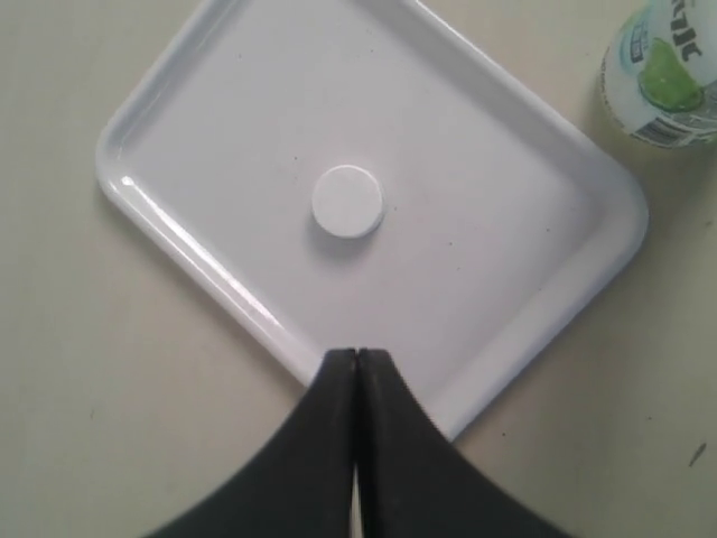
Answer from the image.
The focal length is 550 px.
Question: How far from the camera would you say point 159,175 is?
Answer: 324 millimeters

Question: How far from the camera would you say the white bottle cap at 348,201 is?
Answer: 298 millimeters

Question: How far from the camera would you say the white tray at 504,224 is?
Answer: 293 millimeters

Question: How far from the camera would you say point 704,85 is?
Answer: 202 millimeters

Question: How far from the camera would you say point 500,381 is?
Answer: 293 millimeters

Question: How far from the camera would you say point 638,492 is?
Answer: 284 millimeters

